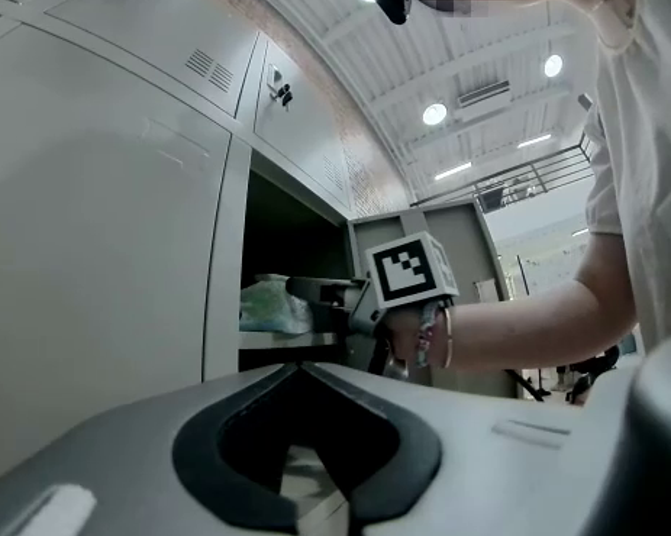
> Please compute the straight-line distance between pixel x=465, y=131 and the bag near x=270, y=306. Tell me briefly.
Pixel x=465, y=131 and the bag near x=270, y=306 are 637.9cm apart.
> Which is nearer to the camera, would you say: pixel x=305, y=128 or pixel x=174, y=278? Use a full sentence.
Looking at pixel x=305, y=128 and pixel x=174, y=278, what sits nearer the lens is pixel x=174, y=278.
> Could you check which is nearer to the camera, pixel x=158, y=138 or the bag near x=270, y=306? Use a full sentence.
Comparing how far pixel x=158, y=138 and the bag near x=270, y=306 are from the camera, the nearer is pixel x=158, y=138.
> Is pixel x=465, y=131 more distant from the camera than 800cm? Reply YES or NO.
NO
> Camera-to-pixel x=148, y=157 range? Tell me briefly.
The distance from the camera to pixel x=148, y=157 is 11.8cm.
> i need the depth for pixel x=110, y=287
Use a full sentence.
Judging by eye, pixel x=110, y=287 is 8.6cm from the camera.
